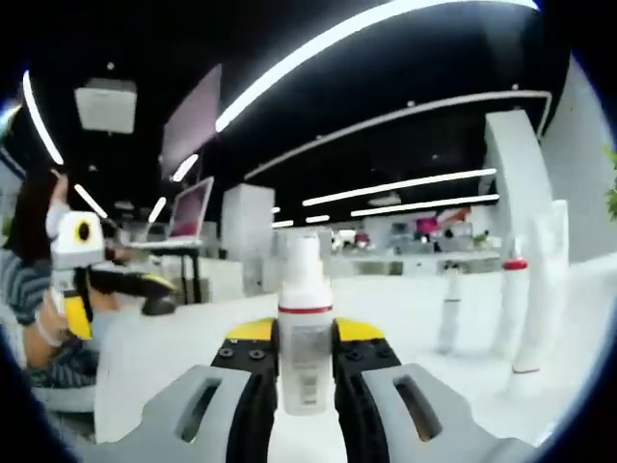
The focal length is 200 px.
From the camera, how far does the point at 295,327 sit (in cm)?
9.2

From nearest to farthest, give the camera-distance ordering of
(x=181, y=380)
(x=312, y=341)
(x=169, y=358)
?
(x=181, y=380) → (x=312, y=341) → (x=169, y=358)

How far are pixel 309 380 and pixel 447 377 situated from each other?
18.0 cm

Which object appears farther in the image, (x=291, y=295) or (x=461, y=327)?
(x=461, y=327)

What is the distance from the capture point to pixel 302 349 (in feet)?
0.30

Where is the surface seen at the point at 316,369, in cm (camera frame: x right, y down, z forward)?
(0.5, 7.3, 8.9)

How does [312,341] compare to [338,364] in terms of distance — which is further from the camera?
[312,341]

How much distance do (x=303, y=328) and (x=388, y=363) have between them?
0.04 meters

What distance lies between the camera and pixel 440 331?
0.815ft

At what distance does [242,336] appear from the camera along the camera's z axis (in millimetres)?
83

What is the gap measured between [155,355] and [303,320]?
240 millimetres

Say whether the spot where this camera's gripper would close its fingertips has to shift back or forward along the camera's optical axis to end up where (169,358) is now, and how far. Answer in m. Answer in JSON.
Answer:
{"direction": "forward", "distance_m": 0.049}

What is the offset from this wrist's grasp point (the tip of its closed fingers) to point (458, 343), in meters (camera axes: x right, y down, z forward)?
(0.205, 0.107, 0.070)

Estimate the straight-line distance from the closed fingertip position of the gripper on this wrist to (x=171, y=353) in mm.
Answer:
225

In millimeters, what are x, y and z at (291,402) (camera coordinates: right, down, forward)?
(-9, 101, 88)

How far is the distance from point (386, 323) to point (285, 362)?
0.28 meters

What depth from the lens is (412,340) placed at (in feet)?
0.79

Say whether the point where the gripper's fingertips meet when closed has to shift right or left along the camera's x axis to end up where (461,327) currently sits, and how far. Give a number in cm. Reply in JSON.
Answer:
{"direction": "right", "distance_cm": 24.7}

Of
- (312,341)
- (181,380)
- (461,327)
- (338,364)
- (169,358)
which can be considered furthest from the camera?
(461,327)

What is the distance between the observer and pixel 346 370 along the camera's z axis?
0.206ft

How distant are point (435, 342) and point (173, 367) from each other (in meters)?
0.35

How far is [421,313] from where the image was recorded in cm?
32.8

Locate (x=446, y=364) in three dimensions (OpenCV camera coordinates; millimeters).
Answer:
(169, 162, 163)

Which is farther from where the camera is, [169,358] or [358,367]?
[169,358]

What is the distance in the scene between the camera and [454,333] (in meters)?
0.23

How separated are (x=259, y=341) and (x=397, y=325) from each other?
0.987 feet
